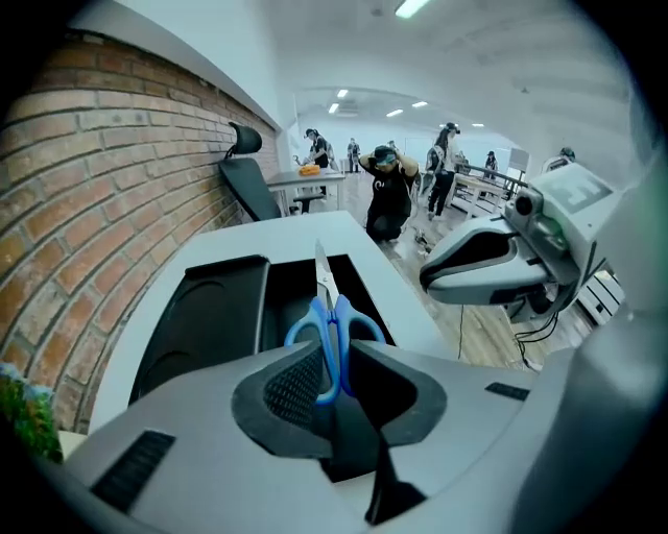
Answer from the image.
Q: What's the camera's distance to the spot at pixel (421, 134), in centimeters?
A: 331.2
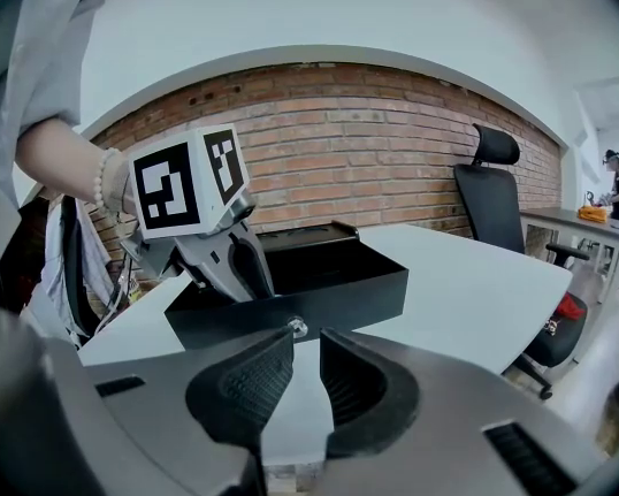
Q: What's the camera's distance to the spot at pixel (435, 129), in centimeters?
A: 61.1
